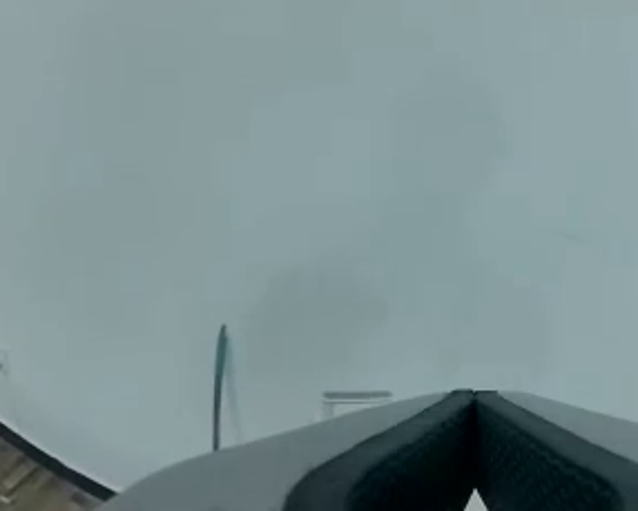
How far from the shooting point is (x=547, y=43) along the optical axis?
0.615 m

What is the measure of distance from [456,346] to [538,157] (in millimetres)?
515

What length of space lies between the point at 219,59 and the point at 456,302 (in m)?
0.812

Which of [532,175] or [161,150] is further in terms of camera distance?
[161,150]

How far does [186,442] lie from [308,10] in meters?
1.145

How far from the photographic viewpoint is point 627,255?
2.076 feet

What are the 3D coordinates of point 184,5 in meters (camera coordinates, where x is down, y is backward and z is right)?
(-0.611, -0.789, -0.398)

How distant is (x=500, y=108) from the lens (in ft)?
2.183

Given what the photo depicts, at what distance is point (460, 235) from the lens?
28.38 inches

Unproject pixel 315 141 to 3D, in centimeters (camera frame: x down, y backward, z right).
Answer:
(-25.3, -76.1, -1.7)

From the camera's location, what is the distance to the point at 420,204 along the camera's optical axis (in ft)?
2.399

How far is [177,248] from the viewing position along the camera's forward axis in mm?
854

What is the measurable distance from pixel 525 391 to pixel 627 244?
0.498 meters

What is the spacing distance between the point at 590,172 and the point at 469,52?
44.0 centimetres

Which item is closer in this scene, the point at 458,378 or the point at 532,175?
the point at 532,175

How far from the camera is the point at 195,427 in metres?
0.913

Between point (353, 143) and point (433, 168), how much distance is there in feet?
0.626

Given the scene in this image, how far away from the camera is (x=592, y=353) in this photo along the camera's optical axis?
68.5cm

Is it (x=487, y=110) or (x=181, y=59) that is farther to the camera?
(x=181, y=59)

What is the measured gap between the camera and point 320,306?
80.3cm

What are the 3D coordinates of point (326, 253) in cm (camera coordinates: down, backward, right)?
(-0.5, -78.5, 1.7)
